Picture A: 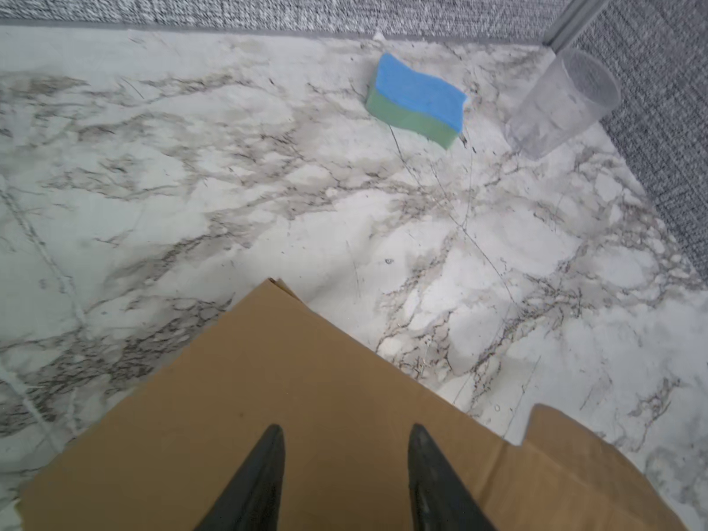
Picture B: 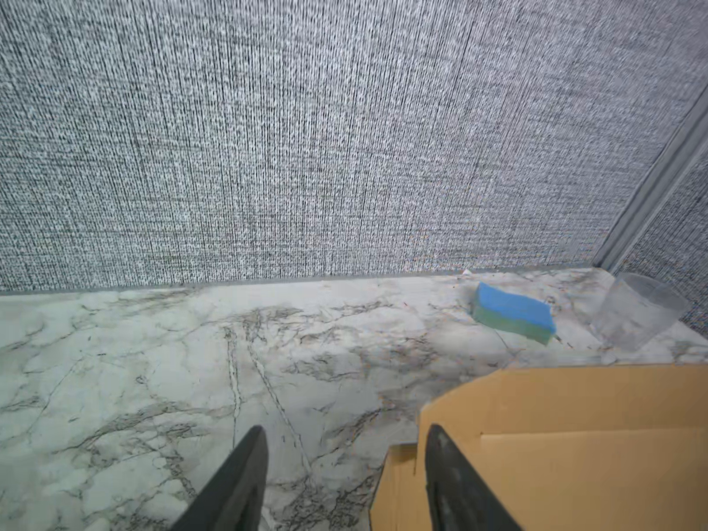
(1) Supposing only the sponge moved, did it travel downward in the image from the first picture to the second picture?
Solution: Yes.
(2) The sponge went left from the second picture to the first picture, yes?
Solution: Yes.
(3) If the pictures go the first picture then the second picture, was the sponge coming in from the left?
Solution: Yes.
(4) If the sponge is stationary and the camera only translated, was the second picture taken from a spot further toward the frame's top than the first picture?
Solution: Yes.
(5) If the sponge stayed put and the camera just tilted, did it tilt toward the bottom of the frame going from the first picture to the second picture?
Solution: No.
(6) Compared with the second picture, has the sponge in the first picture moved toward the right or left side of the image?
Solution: Left.
